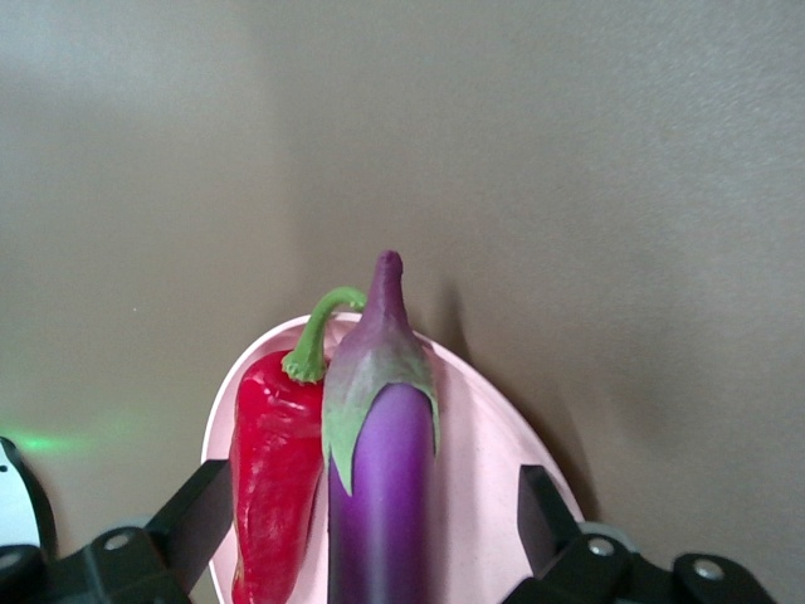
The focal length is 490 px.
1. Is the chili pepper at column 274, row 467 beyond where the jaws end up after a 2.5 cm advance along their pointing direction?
Yes
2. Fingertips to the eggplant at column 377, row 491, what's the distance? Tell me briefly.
2.2 cm.
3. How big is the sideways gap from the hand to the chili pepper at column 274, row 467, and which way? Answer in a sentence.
It's 4.4 cm left.
